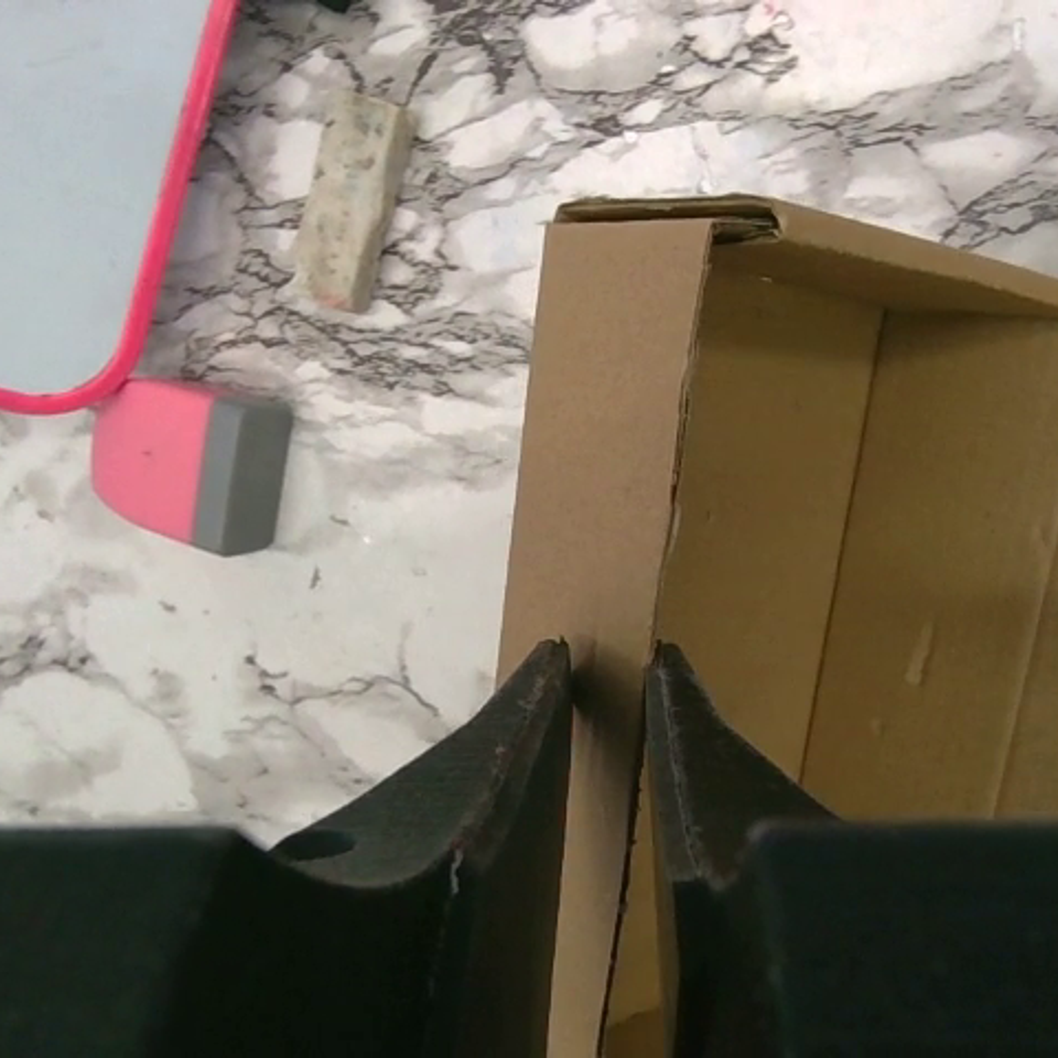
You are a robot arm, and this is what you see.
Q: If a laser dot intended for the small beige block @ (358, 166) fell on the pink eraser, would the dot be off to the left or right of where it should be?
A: left
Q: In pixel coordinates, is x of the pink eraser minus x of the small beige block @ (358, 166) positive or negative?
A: negative
